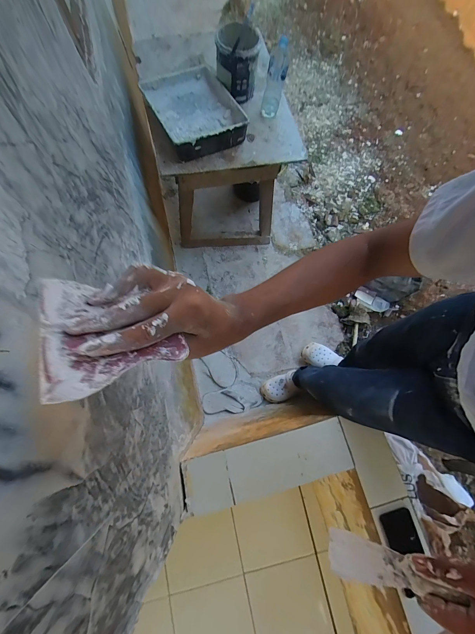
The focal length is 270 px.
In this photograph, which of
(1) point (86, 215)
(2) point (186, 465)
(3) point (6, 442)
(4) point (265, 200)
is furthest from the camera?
(4) point (265, 200)

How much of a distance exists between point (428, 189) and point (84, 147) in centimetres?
202.8

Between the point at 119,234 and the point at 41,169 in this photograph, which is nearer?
the point at 41,169

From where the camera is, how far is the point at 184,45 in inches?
44.41

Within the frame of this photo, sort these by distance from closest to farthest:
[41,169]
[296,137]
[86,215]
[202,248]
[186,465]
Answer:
[41,169], [86,215], [186,465], [296,137], [202,248]

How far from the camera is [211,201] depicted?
148.2 cm

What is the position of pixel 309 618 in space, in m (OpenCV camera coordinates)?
(0.283, 1.190, 1.058)

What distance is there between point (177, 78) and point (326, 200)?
1068 mm

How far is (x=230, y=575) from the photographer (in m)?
1.072

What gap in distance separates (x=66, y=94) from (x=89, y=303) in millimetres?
522

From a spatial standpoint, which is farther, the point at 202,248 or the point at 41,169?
the point at 202,248

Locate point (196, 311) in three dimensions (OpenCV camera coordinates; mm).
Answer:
(-36, -5, 233)

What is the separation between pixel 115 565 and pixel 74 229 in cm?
44.1

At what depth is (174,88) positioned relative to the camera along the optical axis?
1.052 meters

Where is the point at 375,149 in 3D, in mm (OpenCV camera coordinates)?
(955, -1159, 1854)

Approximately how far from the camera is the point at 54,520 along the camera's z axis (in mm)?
236

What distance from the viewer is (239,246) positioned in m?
1.457

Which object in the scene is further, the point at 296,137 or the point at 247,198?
the point at 247,198

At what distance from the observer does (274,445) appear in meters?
0.659

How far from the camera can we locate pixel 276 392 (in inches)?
48.13

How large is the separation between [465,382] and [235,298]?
1.382ft

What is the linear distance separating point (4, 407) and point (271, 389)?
3.592 ft

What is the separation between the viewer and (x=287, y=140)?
1.046 m
